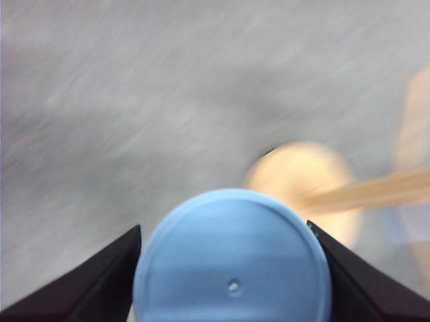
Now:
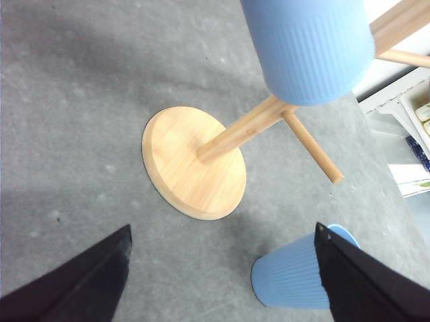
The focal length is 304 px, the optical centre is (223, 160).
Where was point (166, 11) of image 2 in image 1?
[270, 33]
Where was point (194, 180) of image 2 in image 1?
hidden
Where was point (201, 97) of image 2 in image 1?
[300, 134]
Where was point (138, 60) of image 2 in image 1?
[237, 105]
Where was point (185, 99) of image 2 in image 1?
[282, 141]
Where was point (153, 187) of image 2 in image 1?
hidden
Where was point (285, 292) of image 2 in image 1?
out of view
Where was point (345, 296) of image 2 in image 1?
on the gripper
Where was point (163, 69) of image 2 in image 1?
[262, 109]
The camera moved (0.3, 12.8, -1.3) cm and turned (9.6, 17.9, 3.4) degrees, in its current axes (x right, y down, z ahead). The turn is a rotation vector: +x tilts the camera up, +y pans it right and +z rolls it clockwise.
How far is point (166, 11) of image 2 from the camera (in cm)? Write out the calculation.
Same point in image 1: (270, 33)
Lens distortion: small
Without the rotation = (270, 33) rotated by (-9.6, -17.9, -3.4) degrees = (168, 90)
Shift in y = 90 - 11 = 79 px
Pixels from centre = 90 - 160 = -70 px
Depth = (focal length × move down - pixels from centre × move ahead) / shift = (304 × 12.8 - (-70) × (-1.3)) / 79 = (3891.2 - 91) / 79 = 3800.2 / 79 = 48.1 cm
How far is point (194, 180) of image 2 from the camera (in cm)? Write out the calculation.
Same point in image 1: hidden, so can't triangulate
Depth ≈ 35.6 cm
